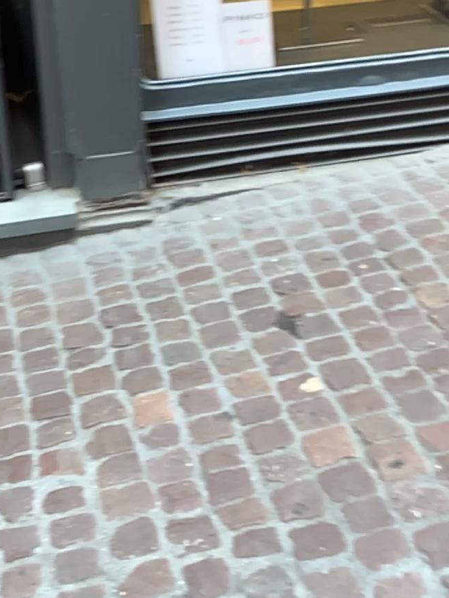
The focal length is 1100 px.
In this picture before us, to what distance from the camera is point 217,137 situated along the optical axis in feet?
11.1

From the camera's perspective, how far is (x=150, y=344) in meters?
2.73

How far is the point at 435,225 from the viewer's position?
10.1 ft

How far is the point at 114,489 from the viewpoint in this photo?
231cm

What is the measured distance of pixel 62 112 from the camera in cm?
311

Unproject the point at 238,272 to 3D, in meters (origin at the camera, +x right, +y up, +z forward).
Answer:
(0.04, 0.07, 2.97)

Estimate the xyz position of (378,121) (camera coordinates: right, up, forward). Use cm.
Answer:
(50, 57, 350)

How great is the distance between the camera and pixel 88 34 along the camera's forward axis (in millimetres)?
3007

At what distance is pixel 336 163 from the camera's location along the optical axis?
11.4 ft

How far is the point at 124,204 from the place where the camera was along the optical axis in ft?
10.8

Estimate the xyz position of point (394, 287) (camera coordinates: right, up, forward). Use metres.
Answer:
(0.44, 0.03, 2.83)

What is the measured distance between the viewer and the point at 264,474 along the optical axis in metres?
2.30
